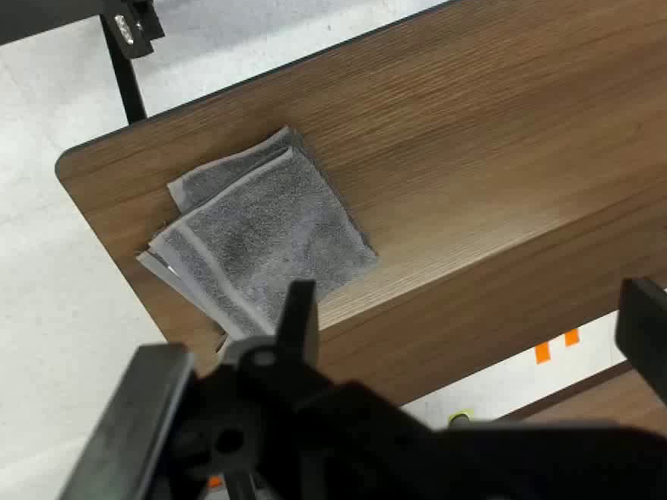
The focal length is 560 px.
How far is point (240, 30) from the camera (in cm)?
107.8
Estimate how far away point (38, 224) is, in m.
1.14
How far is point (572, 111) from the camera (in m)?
0.58
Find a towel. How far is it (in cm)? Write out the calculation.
Location: (266, 232)
Opposite edges: (175, 288), (331, 188)
Apparent size = √((331 - 175)² + (288 - 188)²) = 185 px
Real size ≈ 18.5 cm
Distance from the camera = focal length × real size / apparent size = 560 × 18.5 / 185 = 56.0 cm
